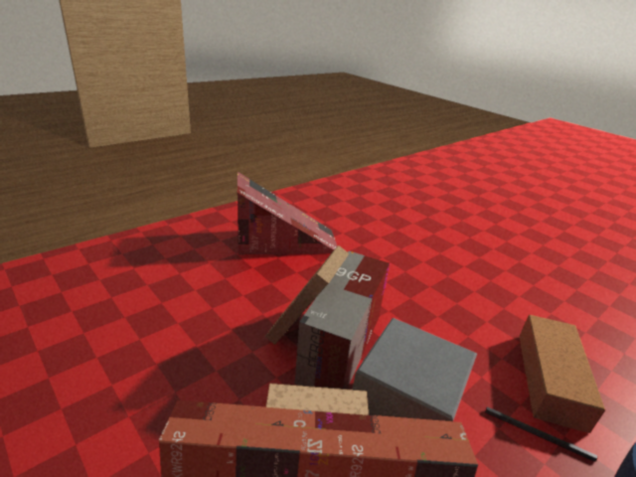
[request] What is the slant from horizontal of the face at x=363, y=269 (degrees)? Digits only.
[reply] 0
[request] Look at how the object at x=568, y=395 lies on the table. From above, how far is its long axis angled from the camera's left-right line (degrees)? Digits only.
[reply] 74
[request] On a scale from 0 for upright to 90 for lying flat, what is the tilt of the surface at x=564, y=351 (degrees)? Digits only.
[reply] 90
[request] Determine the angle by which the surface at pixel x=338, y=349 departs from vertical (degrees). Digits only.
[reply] 0
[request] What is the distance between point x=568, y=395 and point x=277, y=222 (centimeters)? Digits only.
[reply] 27.8
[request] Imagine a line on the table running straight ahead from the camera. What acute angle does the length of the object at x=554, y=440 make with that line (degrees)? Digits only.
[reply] 64
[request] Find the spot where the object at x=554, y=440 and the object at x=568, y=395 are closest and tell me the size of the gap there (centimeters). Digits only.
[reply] 1.0
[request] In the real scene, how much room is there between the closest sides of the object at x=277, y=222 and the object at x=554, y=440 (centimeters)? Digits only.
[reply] 21.1
